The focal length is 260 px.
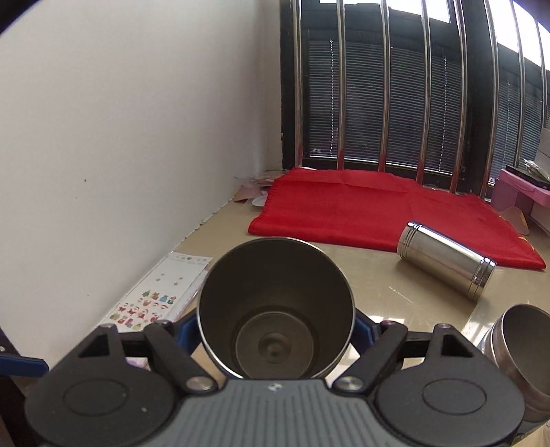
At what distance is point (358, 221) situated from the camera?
1.501ft

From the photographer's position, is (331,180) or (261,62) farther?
(261,62)

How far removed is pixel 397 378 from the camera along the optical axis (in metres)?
0.055

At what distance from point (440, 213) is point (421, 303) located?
0.956 feet

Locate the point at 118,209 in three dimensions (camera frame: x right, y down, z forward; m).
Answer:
(-0.201, -0.049, 0.276)

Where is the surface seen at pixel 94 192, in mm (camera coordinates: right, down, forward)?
(-208, -63, 231)

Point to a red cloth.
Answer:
(377, 213)

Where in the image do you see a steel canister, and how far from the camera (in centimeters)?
[447,258], 29.0 centimeters

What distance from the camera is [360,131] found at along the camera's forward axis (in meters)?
0.710

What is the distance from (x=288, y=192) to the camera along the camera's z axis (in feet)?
1.787

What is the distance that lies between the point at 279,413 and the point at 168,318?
0.257m

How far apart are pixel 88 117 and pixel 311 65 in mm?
711

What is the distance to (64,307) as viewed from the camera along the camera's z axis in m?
0.198

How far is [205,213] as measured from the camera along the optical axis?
509 millimetres

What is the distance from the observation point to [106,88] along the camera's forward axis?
20.5cm

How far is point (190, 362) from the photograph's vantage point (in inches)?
2.63

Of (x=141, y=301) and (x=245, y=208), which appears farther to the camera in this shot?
(x=245, y=208)

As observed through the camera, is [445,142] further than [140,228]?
Yes

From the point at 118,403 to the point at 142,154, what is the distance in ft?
1.126
